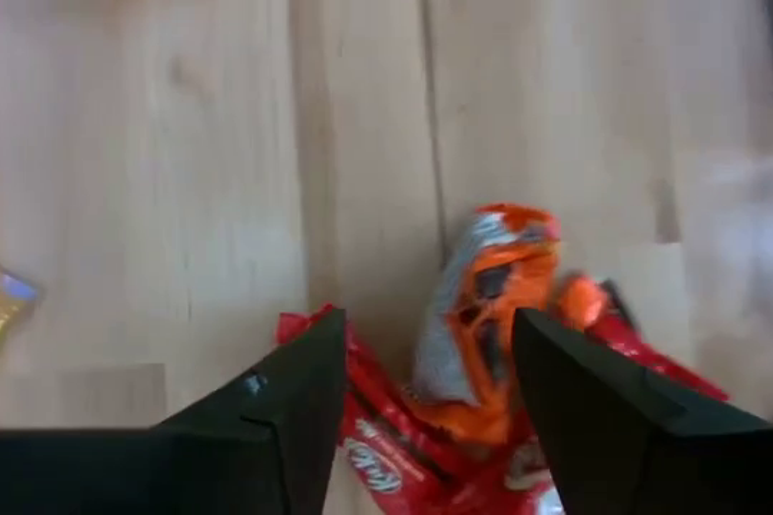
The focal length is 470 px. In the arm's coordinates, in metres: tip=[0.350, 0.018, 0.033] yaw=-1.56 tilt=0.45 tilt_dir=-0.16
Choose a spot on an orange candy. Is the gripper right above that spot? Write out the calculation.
Orange candy: at (494, 308)
Going straight down, the gripper lands at: (428, 326)
Offset right in the image ≈ 0.018 m
Offset up in the image ≈ 0.005 m
Image right, in the arm's axes = (cos(yaw), sin(yaw)) = (cos(-1.56), sin(-1.56)) = (0.011, -1.000)
Image up, in the arm's axes = (-sin(yaw), cos(yaw)) = (1.000, 0.011)
Move = offset right · image right + offset up · image up = 0.018 · (0.011, -1.000) + 0.005 · (1.000, 0.011) = (0.005, -0.018) m
New position = tip + move = (0.350, 0.018) + (0.005, -0.018) = (0.355, 0.000) m
Length of the move = √(0.005² + (-0.018)²) = 0.019 m
Lined up (within 0.02 m)? 0.019 < 0.02, so yes
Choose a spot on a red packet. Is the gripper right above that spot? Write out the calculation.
Red packet: at (387, 451)
Going straight down, the gripper lands at: (428, 326)
Offset right in the image ≈ -0.011 m
Offset up in the image ≈ -0.034 m
Image right, in the arm's axes = (cos(yaw), sin(yaw)) = (cos(-1.56), sin(-1.56)) = (0.011, -1.000)
Image up, in the arm's axes = (-sin(yaw), cos(yaw)) = (1.000, 0.011)
Move = offset right · image right + offset up · image up = -0.011 · (0.011, -1.000) + (-0.034) · (1.000, 0.011) = (-0.034, 0.011) m
New position = tip + move = (0.350, 0.018) + (-0.034, 0.011) = (0.316, 0.029) m
Length of the move = √((-0.034)² + 0.011²) = 0.036 m
Lined up (within 0.02 m)? 0.036 ≥ 0.02, so no
